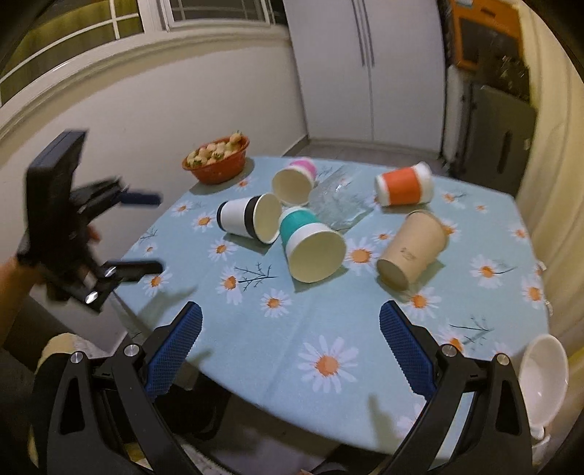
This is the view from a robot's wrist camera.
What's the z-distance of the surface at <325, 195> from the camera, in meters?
~0.32 m
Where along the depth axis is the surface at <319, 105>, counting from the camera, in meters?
~1.42 m
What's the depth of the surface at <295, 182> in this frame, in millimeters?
~378 mm
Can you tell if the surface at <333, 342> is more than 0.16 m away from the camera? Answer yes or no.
yes
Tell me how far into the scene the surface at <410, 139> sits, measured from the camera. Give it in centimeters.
~129 cm
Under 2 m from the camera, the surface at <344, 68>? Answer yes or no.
yes
